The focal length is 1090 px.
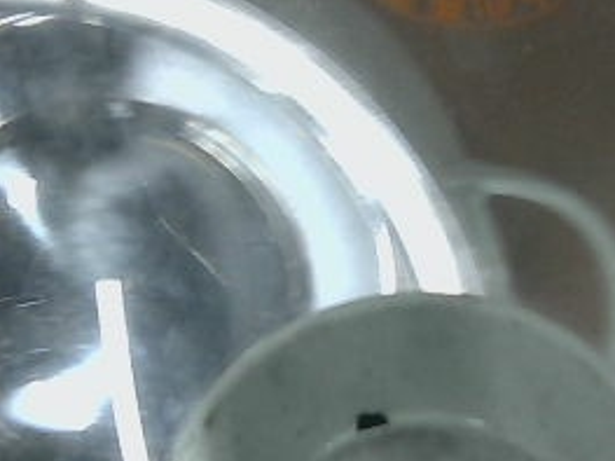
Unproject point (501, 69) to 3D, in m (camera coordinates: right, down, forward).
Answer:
(0.068, -0.057, 0.378)

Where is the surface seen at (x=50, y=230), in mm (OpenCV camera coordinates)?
(-65, 0, 278)

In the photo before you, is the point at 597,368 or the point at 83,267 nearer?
the point at 597,368

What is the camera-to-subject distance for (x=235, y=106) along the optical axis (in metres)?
0.265

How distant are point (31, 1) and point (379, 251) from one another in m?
0.103

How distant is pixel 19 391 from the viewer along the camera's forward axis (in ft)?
0.917

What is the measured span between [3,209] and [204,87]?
6.0 cm

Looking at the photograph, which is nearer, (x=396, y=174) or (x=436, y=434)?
(x=436, y=434)

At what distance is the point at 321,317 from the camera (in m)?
0.149

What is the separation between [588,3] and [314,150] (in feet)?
0.498

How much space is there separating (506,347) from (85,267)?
0.159 metres

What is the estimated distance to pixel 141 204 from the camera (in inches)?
10.95

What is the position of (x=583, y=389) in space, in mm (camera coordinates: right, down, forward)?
(37, 22, 147)

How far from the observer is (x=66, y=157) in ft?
0.897

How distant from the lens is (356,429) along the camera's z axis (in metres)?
0.146

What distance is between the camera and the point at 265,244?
11.14 inches

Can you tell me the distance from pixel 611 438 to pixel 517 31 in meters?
0.249

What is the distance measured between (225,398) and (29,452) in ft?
0.480

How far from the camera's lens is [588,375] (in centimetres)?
14.7

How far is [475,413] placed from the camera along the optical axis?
14.6 cm
